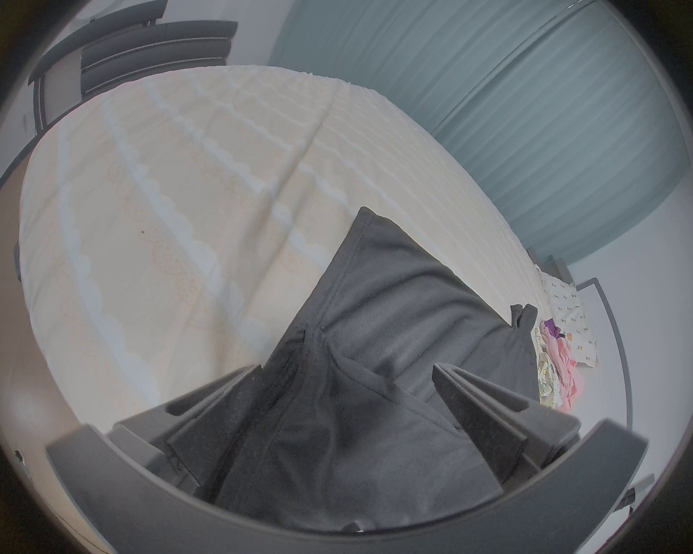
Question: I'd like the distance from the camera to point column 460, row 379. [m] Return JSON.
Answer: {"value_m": 0.067}

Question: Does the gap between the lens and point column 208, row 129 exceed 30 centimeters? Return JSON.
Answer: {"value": false}

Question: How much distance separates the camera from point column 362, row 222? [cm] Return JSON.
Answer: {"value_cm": 18.3}

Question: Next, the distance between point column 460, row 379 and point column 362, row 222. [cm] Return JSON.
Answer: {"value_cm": 15.6}

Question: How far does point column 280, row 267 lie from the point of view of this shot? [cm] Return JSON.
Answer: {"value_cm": 13.4}

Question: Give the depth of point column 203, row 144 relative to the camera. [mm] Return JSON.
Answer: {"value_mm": 140}

